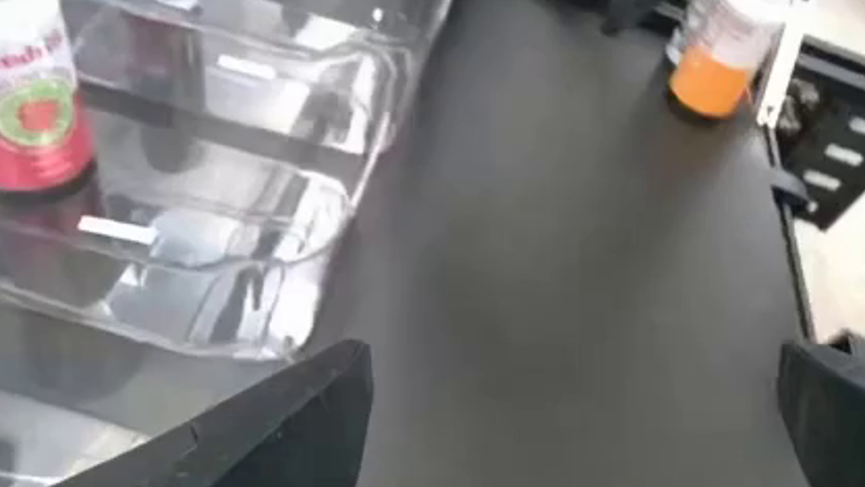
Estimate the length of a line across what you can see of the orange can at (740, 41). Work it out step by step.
Actual span ≈ 6.2 cm
Edges: (702, 21), (764, 54)
Span in the image = √((764 − 702)² + (54 − 21)²) = 70 px
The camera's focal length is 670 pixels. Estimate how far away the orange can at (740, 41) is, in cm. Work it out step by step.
Depth = focal length × actual span / span in the image = 670 × 6.2 / 70 = 59.3 cm
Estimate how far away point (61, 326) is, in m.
0.344
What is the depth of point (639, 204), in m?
0.536
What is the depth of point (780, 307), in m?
0.510
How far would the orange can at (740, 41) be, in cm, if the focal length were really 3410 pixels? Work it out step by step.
Depth = focal length × actual span / span in the image = 3410 × 6.2 / 70 = 302.0 cm
